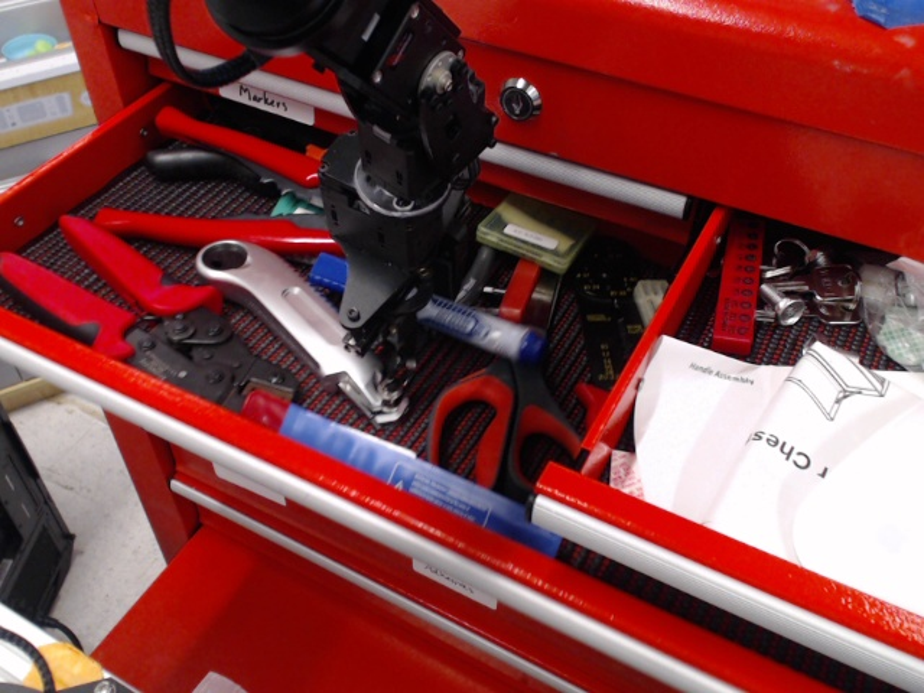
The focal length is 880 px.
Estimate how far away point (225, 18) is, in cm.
22.6
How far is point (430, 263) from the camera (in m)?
0.385
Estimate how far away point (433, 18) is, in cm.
27.3
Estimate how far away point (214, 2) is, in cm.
22.8
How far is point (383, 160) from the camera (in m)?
0.331
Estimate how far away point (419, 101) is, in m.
0.288
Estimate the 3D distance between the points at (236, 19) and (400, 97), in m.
0.068
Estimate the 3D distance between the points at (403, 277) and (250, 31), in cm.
16.8
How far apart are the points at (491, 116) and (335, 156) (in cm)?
7.0
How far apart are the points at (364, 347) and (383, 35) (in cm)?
15.2
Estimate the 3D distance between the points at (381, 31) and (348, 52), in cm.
1.7
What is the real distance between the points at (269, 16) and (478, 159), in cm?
13.3
